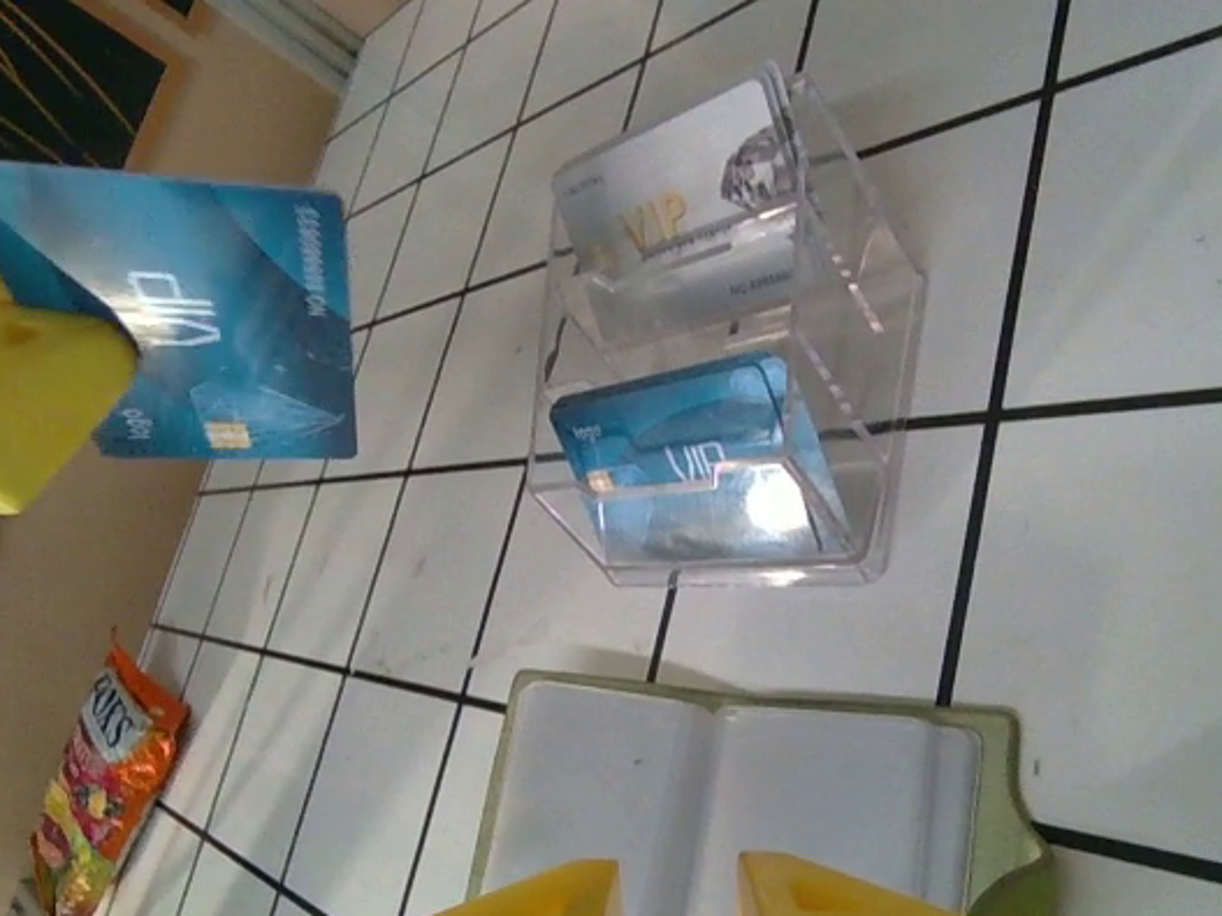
Q: Give me the longest visible dimension of the snack bag. Measure in inches.
A: 5.7
Q: depth of the blue card at (680, 464)
Measure in inches.
A: 10.2
Q: Which is closer to where the photo was taken from, the whitish VIP card at (668, 198) or the snack bag?
A: whitish VIP card
